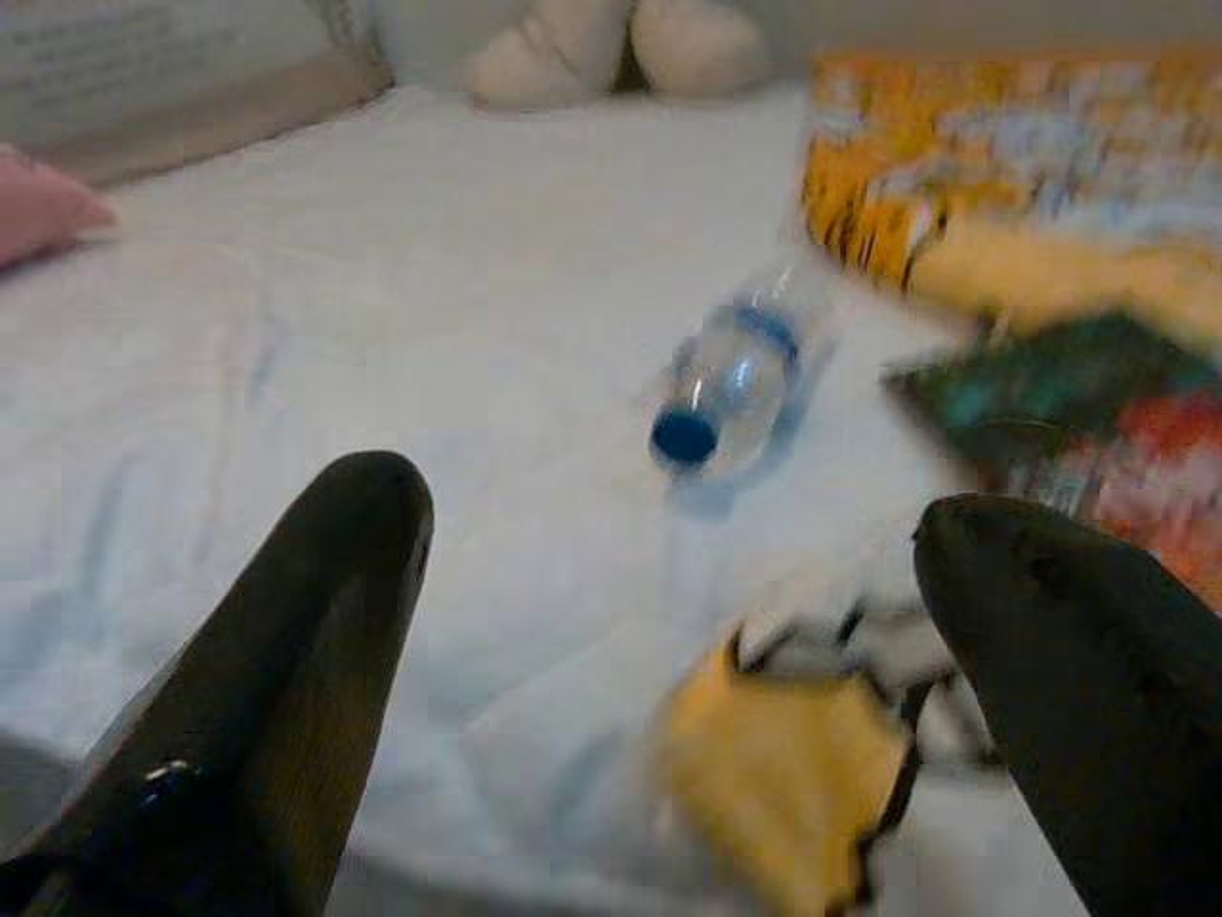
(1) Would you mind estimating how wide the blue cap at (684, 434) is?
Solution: That'd be about 3.0 centimeters.
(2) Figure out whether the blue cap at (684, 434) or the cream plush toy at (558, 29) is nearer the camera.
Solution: The blue cap.
